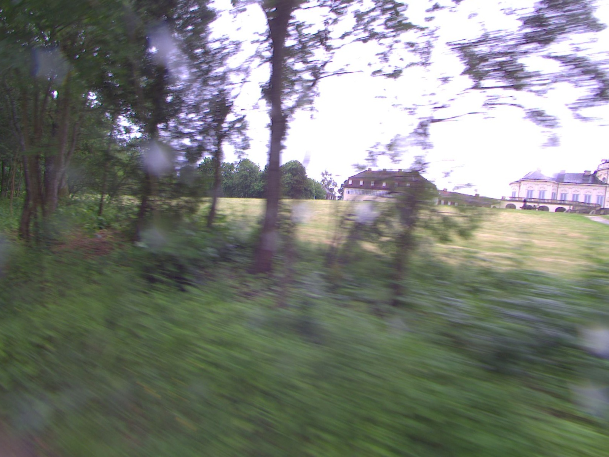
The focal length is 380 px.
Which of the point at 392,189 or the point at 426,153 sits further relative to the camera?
the point at 392,189

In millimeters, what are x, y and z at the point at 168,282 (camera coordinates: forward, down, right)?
(4648, 632, -1644)

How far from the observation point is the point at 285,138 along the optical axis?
19.3ft

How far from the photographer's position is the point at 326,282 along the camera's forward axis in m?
5.63

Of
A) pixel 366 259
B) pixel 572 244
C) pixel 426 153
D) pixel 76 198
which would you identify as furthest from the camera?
pixel 76 198

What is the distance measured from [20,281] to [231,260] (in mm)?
3143

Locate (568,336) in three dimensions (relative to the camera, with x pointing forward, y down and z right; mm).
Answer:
(3454, 998, 2541)

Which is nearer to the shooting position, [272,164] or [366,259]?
[272,164]

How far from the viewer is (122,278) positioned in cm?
517

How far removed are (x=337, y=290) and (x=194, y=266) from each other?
1.95 metres

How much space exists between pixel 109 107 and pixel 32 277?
12.3 ft

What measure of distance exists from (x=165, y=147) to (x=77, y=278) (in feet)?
10.6

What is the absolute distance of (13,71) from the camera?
4266mm

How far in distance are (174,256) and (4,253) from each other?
443 centimetres

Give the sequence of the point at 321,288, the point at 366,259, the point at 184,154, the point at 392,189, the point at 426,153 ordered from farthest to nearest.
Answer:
the point at 184,154 > the point at 366,259 > the point at 392,189 > the point at 321,288 > the point at 426,153

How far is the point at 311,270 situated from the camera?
5.83 meters

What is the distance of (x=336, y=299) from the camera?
4.71m

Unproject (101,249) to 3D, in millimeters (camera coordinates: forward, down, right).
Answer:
(8020, 422, -4173)

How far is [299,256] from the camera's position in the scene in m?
7.18

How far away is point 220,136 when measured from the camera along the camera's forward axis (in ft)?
24.4

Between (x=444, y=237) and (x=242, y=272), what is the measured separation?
4012mm

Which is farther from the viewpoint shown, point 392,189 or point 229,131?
point 229,131

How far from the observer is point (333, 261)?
678 centimetres
